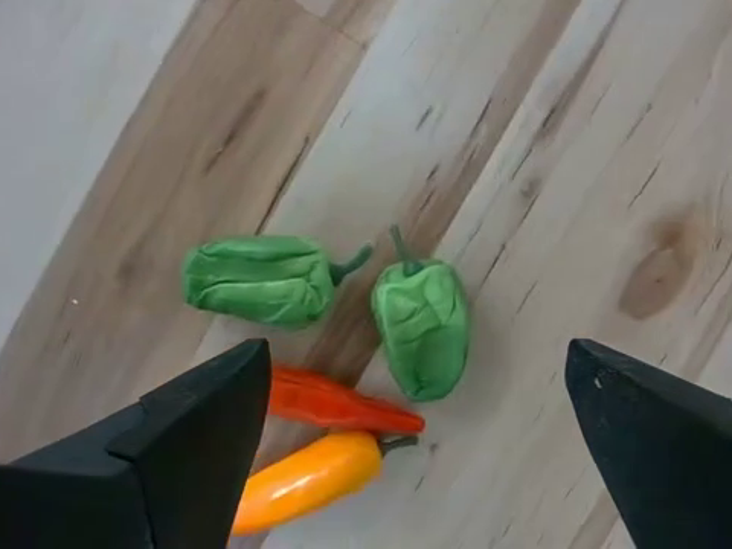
1. In terms of distance to the camera, which is greater: pixel (41, 247) or pixel (665, 409)? Answer in JSON.
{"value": "pixel (41, 247)"}
2. Guess how far pixel (240, 130) is from the lens. (in millimeters) Answer in JSON.
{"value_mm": 132}
3. Under 300 mm from the camera, pixel (682, 118)? Answer in JSON.
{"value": true}
4. Where along the depth axis is pixel (44, 168), counting from the camera? (in millimeters) Answer in JSON.
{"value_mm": 128}
5. Tell me the distance from the camera to pixel (189, 125). (in millimeters) Answer in JSON.
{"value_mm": 131}
